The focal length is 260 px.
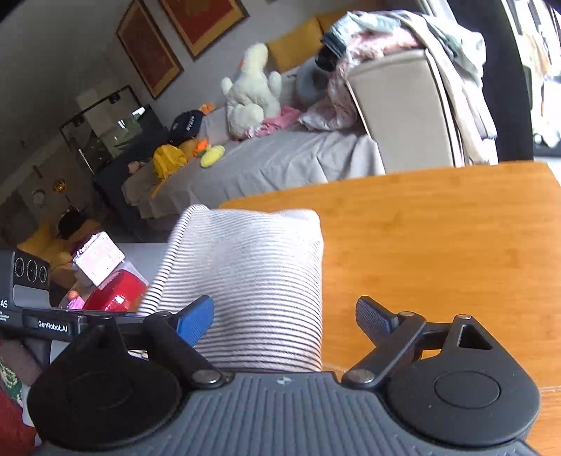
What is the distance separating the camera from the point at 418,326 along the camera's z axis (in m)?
0.08

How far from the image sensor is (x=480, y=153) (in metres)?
0.63

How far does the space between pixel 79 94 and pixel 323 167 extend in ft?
13.42

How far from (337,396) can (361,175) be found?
0.74 meters

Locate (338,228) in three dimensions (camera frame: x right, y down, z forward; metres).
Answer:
(0.062, -0.010, 0.293)

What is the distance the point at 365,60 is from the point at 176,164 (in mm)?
1652

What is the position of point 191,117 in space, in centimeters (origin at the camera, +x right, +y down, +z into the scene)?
(-74.1, -97.4, 187.0)

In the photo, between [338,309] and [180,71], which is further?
[180,71]

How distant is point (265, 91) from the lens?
125.8 cm

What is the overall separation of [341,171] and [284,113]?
719 millimetres

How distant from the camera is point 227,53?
153.3 centimetres

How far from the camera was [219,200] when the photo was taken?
4.237 ft

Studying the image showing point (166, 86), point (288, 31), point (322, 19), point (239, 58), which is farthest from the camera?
point (166, 86)

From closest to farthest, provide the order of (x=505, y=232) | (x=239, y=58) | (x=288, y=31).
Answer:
1. (x=505, y=232)
2. (x=288, y=31)
3. (x=239, y=58)

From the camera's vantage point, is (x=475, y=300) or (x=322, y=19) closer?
(x=475, y=300)

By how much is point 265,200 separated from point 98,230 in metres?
2.49

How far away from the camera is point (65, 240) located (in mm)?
2183

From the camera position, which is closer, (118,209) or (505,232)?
(505,232)

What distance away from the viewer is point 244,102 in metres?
1.40

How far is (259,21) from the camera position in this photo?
1.25 metres

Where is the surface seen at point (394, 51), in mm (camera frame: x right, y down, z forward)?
(288, -486, 511)

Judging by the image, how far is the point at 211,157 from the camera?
4.759ft

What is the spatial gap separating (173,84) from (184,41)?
0.50 metres
